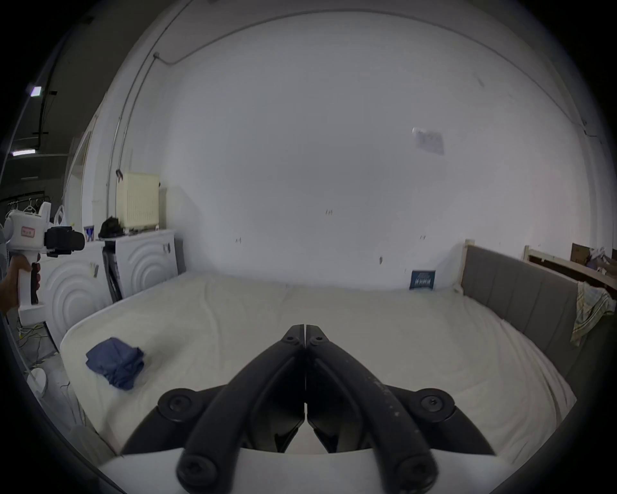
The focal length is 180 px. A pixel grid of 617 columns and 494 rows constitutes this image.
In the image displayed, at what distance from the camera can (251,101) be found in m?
1.060

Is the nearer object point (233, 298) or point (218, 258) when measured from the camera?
point (233, 298)

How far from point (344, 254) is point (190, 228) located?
4.145 ft

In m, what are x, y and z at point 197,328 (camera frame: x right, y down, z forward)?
(-0.433, 0.315, 0.579)

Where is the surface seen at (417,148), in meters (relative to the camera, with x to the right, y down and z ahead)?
(0.699, -0.638, 0.922)

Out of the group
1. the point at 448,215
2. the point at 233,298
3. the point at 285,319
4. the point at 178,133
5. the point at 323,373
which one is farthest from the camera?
the point at 178,133

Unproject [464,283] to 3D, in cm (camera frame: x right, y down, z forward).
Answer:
(96.8, 22.3, 84.7)

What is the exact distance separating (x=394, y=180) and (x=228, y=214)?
1.147 meters

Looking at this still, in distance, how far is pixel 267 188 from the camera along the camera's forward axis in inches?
45.41

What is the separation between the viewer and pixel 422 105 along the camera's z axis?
2.774ft

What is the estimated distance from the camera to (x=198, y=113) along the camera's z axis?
115.3 cm

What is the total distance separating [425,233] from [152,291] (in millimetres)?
1727

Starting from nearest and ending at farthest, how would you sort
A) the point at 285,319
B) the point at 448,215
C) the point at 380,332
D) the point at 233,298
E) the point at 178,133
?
the point at 380,332
the point at 285,319
the point at 233,298
the point at 448,215
the point at 178,133

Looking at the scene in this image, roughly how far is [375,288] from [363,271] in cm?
14.1

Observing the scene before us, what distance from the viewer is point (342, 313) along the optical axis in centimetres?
78.1

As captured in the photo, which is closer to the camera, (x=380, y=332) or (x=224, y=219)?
(x=380, y=332)

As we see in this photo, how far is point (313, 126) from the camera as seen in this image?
1.026 meters

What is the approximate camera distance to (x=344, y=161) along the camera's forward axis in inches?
40.63

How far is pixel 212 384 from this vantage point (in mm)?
353

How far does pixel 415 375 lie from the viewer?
1.251ft

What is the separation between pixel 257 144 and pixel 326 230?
774mm

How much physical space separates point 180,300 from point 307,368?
98.0 centimetres
